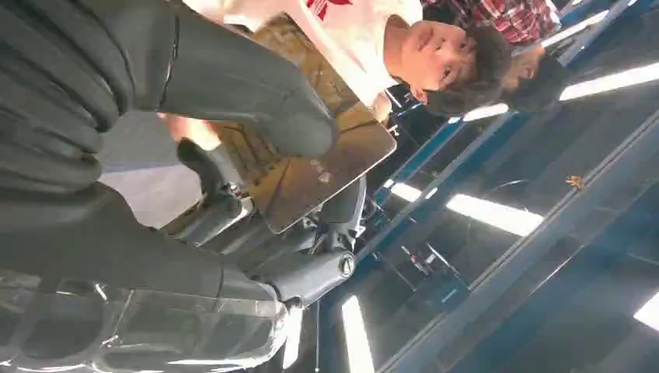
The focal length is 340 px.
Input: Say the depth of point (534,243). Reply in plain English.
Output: 2.42m.
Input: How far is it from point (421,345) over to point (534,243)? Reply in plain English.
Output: Best guess: 1.09m.
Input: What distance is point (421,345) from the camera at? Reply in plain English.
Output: It's roughly 2.33m from the lens.
